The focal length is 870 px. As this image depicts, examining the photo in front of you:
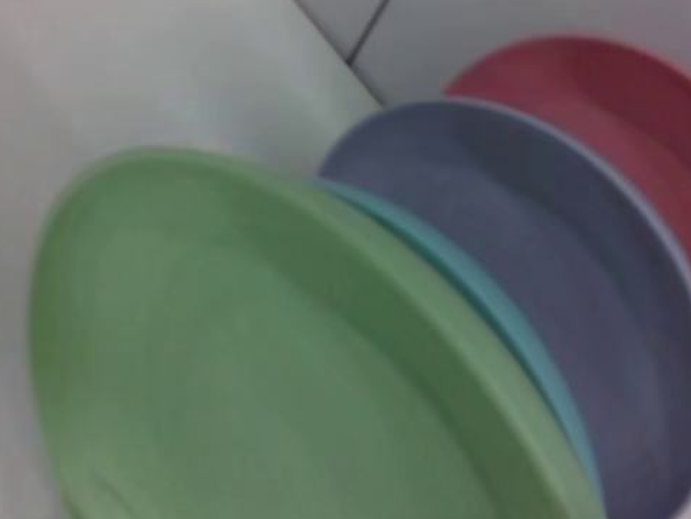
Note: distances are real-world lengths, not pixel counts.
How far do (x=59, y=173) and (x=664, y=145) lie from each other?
0.278m

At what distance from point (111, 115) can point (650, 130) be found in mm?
264

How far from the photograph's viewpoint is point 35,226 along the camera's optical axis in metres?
0.407

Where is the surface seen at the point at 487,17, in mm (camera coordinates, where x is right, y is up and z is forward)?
(71, 120, 429)

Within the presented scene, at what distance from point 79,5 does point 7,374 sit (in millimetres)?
214

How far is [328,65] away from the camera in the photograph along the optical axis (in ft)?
1.734

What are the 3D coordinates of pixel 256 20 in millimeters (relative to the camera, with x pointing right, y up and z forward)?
(-53, 143, 524)

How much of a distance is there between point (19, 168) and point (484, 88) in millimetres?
220

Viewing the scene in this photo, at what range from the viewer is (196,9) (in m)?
0.511

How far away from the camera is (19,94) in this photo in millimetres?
436

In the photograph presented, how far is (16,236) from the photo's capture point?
0.401 metres

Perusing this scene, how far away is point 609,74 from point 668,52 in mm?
30

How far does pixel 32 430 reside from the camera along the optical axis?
36.6 cm

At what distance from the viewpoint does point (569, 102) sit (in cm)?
37.8

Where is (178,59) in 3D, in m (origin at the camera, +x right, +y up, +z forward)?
(-0.092, 0.111, 0.487)

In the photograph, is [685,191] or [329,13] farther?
[329,13]

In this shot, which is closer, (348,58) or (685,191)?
(685,191)

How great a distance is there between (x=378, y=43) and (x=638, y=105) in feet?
0.595

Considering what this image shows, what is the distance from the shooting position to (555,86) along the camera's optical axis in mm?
377

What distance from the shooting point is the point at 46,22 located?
46.3 cm

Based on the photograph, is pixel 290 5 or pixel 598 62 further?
pixel 290 5
